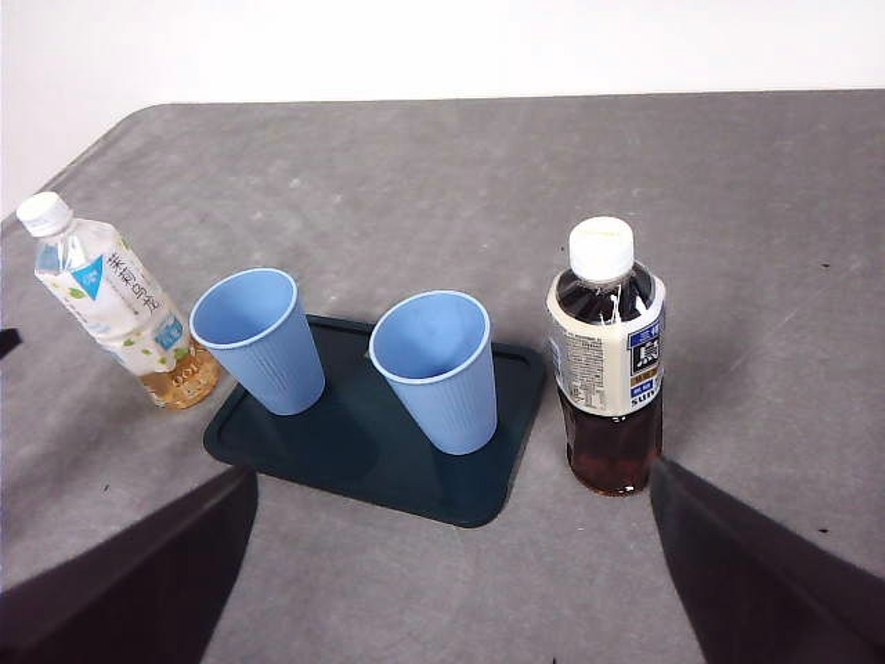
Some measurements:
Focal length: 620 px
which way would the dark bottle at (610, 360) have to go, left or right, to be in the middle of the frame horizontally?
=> left
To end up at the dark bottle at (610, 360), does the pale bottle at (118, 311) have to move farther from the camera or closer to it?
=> closer
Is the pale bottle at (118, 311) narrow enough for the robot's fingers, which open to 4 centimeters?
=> nope
